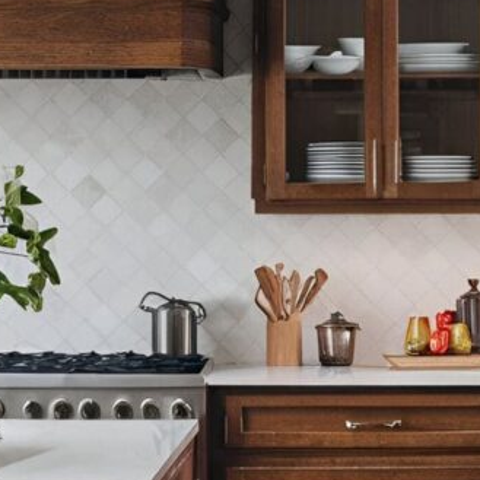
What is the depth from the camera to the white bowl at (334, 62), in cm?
460.9
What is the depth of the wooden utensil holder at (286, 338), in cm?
475.4
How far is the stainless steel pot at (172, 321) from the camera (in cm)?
469.1
